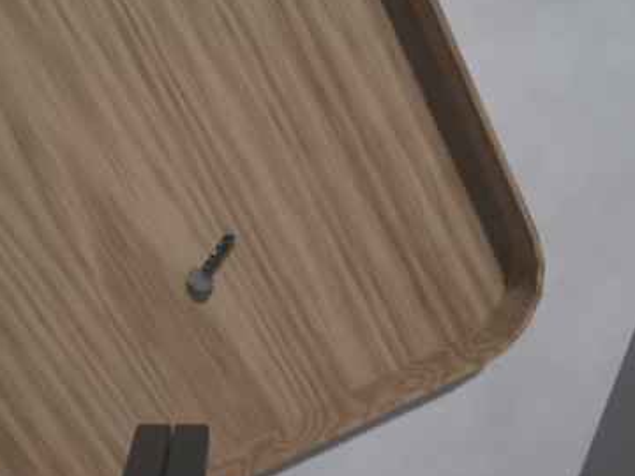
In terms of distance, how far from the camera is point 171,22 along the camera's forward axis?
0.790 ft

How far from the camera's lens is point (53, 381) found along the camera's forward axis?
27.5cm

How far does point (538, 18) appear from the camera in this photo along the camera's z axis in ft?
0.864

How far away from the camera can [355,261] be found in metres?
0.279

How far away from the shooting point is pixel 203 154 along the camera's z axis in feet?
0.842

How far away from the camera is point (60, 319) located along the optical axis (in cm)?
26.8

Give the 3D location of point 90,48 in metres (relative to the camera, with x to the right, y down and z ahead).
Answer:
(-0.093, -0.077, 0.239)

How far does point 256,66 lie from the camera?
250mm

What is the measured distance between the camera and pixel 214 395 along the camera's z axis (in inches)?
11.32

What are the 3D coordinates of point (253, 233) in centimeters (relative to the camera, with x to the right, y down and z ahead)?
(-2.9, -0.2, 26.9)
